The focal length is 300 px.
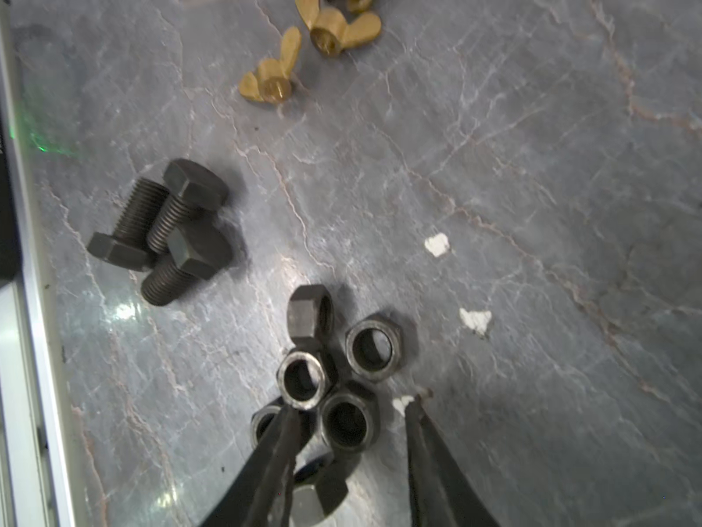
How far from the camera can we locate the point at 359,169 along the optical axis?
0.129 meters

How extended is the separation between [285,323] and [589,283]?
4.54 inches

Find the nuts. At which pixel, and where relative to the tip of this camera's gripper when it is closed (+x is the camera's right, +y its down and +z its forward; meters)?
[329,378], offset (-0.006, -0.008, 0.017)

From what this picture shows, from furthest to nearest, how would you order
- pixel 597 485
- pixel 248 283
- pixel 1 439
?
pixel 1 439 > pixel 248 283 > pixel 597 485

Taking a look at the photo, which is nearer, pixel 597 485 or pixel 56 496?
pixel 597 485

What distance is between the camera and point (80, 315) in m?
0.160

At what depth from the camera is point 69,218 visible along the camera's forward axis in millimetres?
169

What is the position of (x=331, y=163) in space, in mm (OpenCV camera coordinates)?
(-9, -42, 132)

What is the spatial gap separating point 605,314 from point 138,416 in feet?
0.665

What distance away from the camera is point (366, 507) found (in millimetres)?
116

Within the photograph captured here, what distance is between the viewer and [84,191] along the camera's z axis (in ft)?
0.552

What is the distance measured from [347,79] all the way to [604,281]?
0.126 metres

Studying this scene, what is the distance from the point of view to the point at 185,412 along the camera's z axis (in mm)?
138

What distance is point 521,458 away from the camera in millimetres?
105

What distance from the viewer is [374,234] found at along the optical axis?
12.5 centimetres

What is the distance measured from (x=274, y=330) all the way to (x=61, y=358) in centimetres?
13.1

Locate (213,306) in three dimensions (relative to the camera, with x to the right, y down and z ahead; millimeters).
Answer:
(-66, 19, 140)

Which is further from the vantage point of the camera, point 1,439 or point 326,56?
point 1,439
